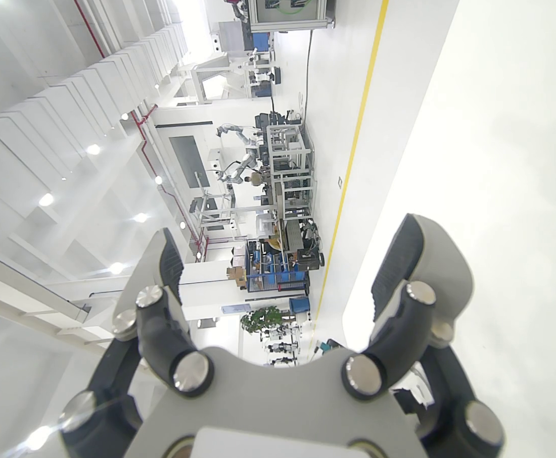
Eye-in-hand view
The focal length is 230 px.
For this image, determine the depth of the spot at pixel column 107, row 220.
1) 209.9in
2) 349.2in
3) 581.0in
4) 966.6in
1) 209.9in
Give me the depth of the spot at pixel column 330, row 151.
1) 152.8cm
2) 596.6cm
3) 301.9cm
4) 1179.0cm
3) 301.9cm
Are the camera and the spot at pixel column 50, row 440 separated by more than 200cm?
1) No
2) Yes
2) Yes
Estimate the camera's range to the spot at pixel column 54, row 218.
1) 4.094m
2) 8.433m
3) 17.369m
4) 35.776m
1) 4.094m
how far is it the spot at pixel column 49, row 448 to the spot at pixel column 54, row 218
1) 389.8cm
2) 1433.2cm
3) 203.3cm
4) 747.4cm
1) 389.8cm
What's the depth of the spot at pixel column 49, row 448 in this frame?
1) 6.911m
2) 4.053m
2) 4.053m
